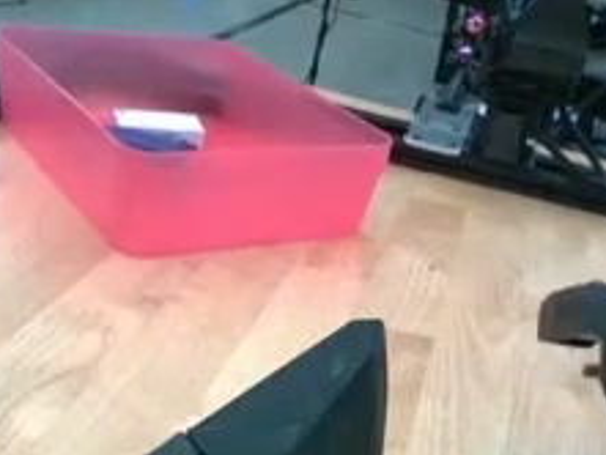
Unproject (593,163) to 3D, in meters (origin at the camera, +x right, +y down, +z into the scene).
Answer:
(0.254, -0.056, 0.749)

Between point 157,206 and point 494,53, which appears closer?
point 157,206

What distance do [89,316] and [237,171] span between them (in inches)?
4.69

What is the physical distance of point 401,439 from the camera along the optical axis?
0.409 m

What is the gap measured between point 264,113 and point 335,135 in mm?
102

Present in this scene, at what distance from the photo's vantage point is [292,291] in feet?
1.727

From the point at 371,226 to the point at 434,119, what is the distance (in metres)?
0.233

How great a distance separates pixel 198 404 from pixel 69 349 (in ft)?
0.229

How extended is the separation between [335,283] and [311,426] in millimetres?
463

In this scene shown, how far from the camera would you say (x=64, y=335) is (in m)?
0.457

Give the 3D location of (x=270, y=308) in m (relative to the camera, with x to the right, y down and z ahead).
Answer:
(-0.015, 0.044, 0.506)

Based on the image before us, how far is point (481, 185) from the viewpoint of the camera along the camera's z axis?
0.745 meters

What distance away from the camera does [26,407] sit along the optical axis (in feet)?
1.324

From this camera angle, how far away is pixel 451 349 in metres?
0.489

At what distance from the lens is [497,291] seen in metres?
0.562

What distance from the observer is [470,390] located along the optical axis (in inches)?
17.86

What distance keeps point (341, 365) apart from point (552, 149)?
0.699 meters

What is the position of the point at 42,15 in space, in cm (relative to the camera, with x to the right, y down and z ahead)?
(-108.5, -92.0, 411.5)

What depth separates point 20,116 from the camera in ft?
2.142
